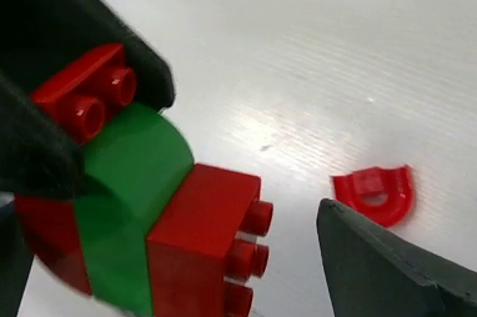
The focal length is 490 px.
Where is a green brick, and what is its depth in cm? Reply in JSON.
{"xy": [137, 162], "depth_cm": 11.5}
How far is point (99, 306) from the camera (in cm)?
41.4
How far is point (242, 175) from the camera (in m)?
0.129
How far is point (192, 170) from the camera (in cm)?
13.1
